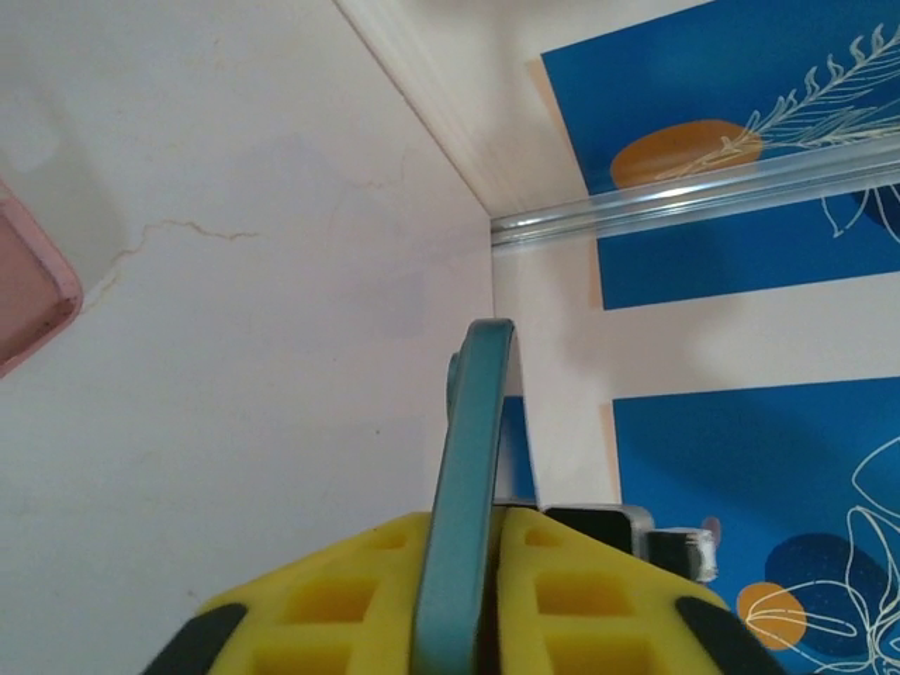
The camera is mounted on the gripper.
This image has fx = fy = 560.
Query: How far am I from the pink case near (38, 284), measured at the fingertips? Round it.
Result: 0.18m
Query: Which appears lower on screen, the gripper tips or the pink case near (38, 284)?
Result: the gripper tips
